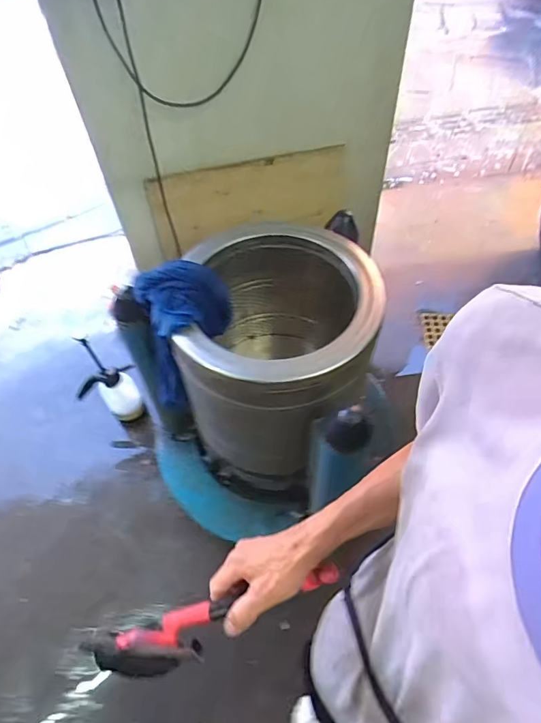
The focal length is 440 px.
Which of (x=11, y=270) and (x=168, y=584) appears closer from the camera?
(x=168, y=584)

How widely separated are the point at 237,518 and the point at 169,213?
92.5 centimetres

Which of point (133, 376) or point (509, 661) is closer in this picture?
point (509, 661)

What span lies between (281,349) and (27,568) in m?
1.05

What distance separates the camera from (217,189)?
4.223ft

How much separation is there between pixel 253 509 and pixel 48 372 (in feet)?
3.36

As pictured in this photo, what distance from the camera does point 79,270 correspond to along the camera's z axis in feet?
7.08

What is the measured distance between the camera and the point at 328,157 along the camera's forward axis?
4.323 ft

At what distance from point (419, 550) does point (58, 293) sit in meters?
2.14

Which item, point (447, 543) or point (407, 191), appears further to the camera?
point (407, 191)

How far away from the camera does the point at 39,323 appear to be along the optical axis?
2019 mm

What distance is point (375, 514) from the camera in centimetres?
47.9

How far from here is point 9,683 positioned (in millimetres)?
1203

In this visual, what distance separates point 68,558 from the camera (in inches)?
54.92

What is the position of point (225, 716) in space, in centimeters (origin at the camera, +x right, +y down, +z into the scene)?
(-12.5, 97.4, 119.5)

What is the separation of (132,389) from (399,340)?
1.09 metres

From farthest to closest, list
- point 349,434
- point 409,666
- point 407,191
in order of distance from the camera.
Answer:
point 407,191, point 349,434, point 409,666

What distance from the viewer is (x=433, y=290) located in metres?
2.17

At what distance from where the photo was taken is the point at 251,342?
4.697 feet

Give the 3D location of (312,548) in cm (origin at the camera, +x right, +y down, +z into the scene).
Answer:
(4.5, 20.2, 47.6)

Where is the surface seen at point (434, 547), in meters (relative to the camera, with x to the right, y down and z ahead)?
(0.107, 0.121, 0.289)

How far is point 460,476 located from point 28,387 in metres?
1.75

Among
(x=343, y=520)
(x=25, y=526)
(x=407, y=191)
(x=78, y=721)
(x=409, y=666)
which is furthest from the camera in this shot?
(x=407, y=191)
